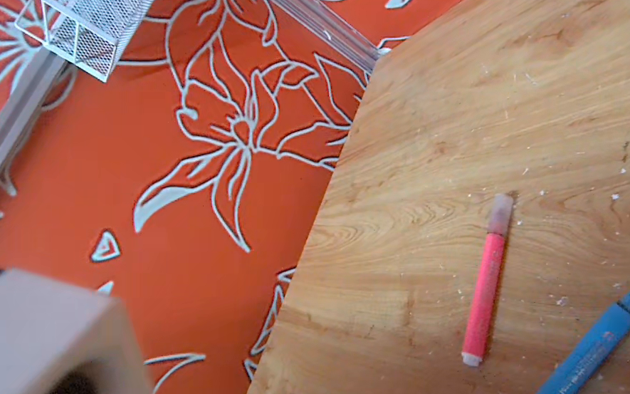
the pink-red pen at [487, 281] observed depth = 363 mm.
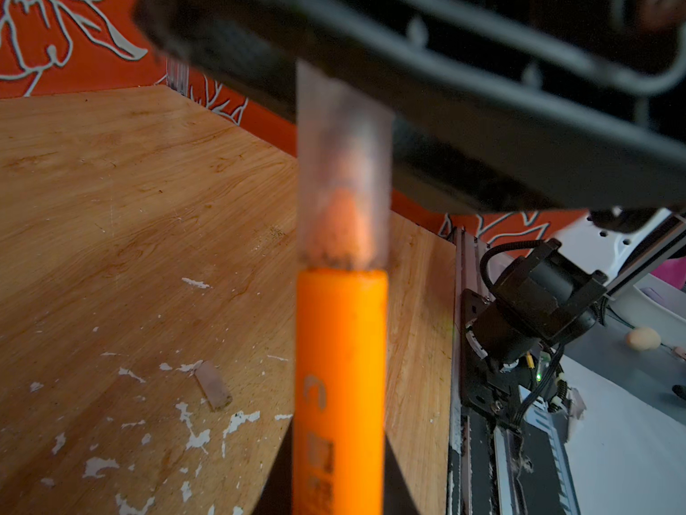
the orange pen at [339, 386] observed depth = 48 mm.
